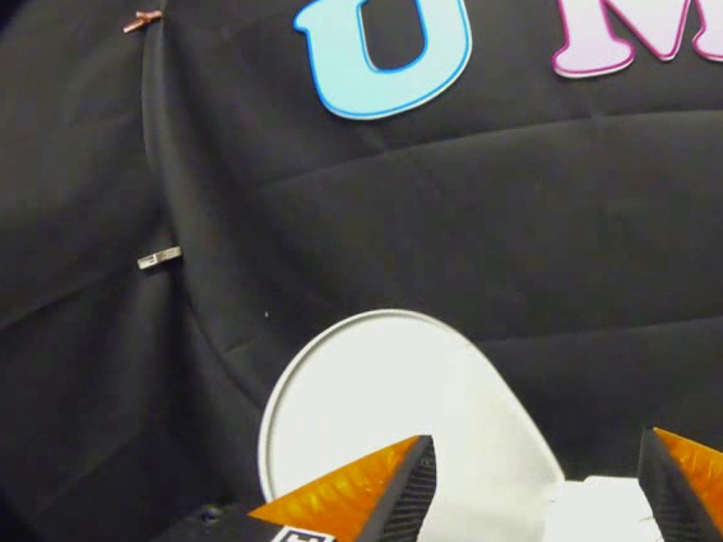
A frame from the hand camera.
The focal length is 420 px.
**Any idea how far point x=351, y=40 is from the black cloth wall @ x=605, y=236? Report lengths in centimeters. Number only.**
57.2

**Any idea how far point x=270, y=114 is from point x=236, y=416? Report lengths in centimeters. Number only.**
88.1

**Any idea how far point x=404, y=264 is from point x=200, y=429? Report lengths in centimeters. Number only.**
85.2

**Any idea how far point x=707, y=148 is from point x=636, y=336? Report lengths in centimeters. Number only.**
37.3

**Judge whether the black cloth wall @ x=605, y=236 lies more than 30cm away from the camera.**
Yep

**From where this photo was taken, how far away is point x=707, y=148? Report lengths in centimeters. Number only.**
40.8

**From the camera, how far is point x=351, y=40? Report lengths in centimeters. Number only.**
62.8

